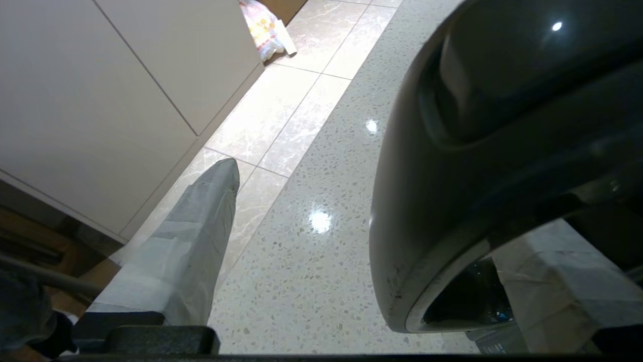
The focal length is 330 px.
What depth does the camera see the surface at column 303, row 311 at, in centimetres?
24.1
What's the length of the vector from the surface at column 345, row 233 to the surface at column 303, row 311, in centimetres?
6.7
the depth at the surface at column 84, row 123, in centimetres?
103.7
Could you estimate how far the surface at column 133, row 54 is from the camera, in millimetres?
1112
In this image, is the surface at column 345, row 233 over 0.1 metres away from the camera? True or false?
true
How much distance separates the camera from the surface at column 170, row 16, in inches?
46.6
